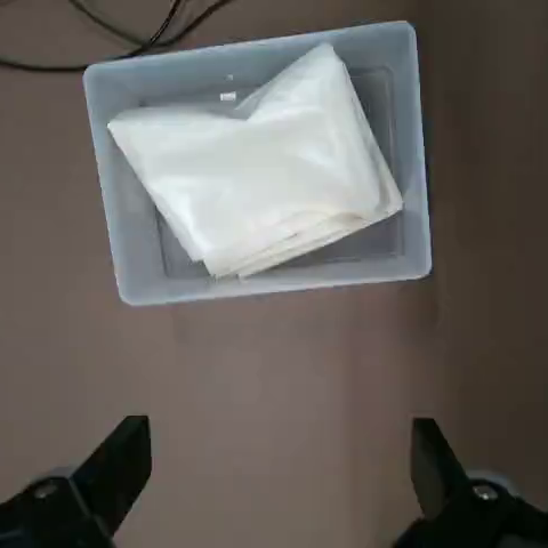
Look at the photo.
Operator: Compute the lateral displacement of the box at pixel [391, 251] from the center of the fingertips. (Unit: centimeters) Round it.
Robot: right by 10 cm
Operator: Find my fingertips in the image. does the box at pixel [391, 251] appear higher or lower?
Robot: higher
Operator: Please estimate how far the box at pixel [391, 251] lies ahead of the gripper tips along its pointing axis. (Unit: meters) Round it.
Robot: 0.39 m
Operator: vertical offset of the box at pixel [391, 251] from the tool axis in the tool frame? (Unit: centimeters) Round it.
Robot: up by 4 cm
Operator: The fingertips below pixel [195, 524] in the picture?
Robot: no
